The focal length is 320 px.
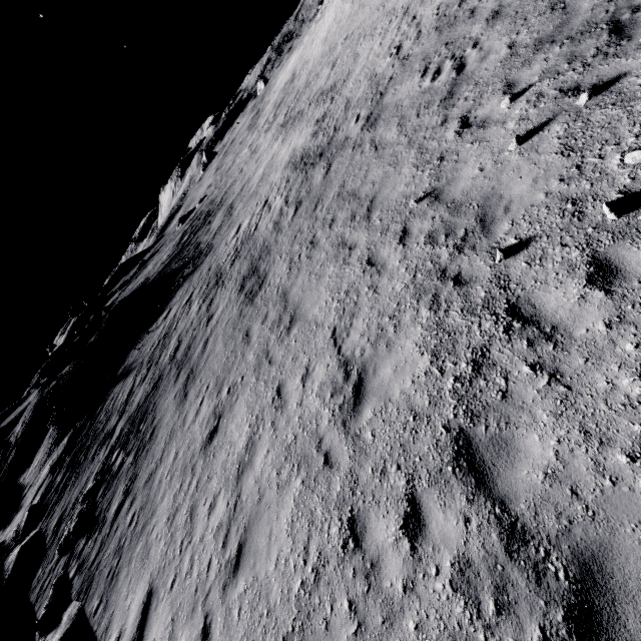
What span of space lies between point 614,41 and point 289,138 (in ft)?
72.9

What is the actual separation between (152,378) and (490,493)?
58.6ft

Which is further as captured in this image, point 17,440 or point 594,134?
point 17,440

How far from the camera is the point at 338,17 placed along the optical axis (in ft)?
117

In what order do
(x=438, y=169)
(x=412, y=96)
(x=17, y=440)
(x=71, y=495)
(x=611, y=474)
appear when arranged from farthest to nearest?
(x=17, y=440) > (x=71, y=495) > (x=412, y=96) > (x=438, y=169) > (x=611, y=474)

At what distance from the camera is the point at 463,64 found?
9.56m

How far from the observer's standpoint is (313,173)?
15445 mm

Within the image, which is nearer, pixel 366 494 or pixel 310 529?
pixel 366 494

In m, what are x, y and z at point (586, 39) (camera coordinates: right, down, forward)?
(5.27, -5.57, 6.36)

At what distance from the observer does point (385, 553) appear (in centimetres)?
446

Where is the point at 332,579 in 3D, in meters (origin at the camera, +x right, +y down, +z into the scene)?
(0.17, 3.92, 4.85)

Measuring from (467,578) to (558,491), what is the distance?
56.6 inches

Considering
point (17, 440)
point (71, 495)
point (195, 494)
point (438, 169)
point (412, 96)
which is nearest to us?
point (438, 169)

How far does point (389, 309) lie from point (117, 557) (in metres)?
12.0

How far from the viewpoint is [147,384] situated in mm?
17750

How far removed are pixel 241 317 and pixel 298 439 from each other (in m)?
7.26

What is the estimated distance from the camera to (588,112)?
5520 mm

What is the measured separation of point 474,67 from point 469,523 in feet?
36.5

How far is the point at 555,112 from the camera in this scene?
607 centimetres

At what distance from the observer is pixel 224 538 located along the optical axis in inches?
282

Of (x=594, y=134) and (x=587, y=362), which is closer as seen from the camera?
(x=587, y=362)

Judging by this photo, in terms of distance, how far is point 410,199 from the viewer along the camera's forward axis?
8.26 meters

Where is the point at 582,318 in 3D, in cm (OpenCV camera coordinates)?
(334, -2, 409)
